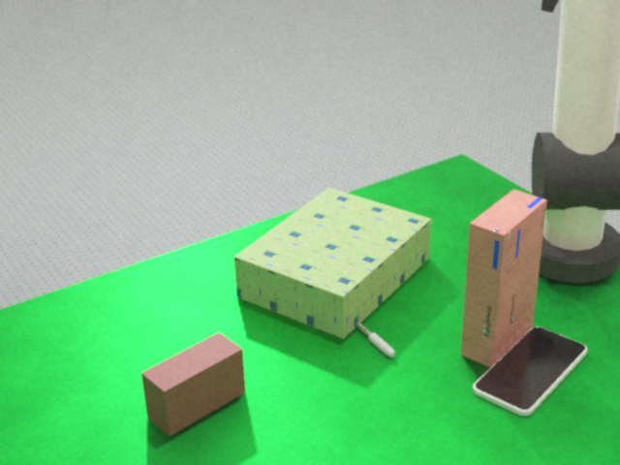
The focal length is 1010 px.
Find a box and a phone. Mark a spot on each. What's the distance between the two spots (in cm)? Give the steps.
Box: pixel (502, 276), depth ≈ 108.8 cm
Phone: pixel (530, 370), depth ≈ 113.2 cm
Gap in the image plane ≈ 11.4 cm
Depth gap = 113.2 − 108.8 = 4.4 cm
Total distance = √(gap in the image plane² + depth gap²) = √(11.4² + 4.4²) = 12.2 cm
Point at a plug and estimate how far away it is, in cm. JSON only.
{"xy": [377, 341], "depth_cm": 118.2}
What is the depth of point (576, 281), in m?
1.287
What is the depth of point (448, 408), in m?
1.093
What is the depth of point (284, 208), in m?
3.000
